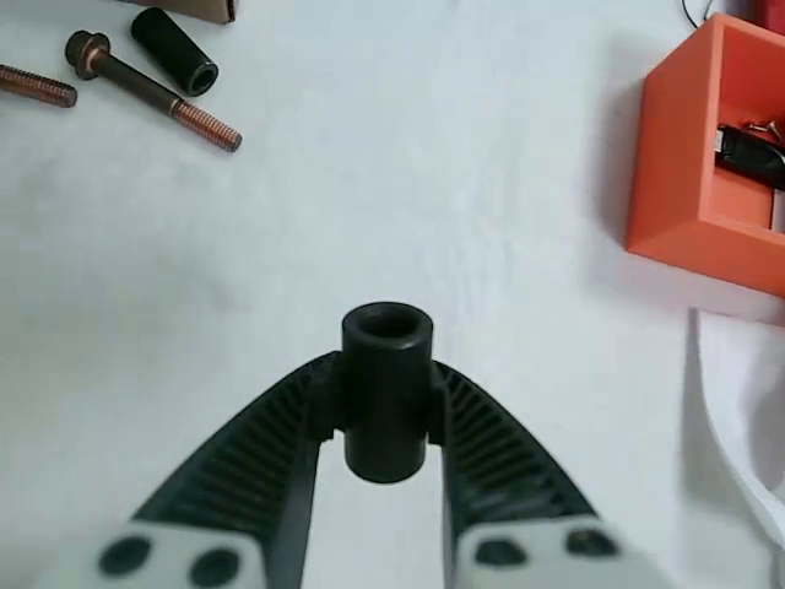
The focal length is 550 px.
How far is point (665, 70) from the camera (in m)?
0.272
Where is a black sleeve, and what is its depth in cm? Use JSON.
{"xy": [388, 390], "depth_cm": 12.2}
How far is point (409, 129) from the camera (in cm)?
25.8
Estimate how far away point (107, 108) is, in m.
0.233
